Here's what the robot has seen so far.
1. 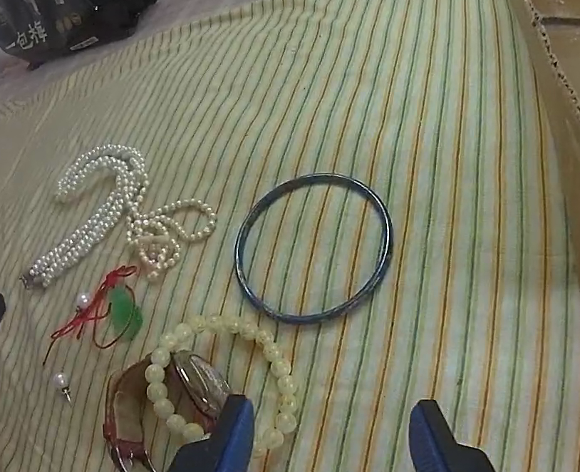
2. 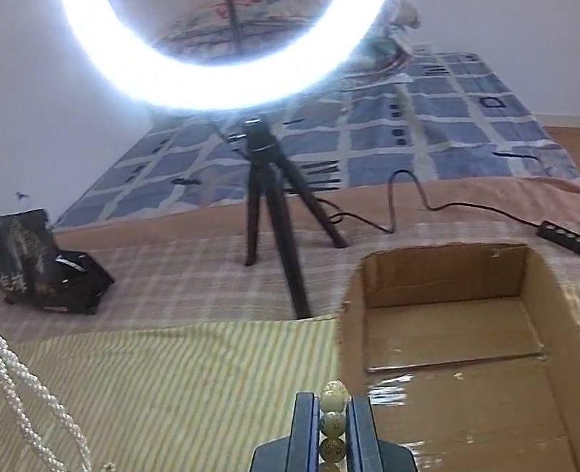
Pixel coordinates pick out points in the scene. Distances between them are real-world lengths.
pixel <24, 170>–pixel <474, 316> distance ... 84.8 cm
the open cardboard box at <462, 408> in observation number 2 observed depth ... 29.7 cm
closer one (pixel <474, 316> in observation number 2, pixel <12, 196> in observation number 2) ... pixel <474, 316> in observation number 2
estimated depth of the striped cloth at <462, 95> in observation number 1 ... 19.6 cm
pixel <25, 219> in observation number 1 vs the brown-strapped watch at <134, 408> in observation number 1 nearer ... the brown-strapped watch at <134, 408> in observation number 1
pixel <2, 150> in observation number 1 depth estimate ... 38.0 cm
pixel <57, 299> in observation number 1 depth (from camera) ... 23.4 cm
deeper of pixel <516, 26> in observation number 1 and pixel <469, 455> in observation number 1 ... pixel <516, 26> in observation number 1
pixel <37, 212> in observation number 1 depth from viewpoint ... 28.8 cm
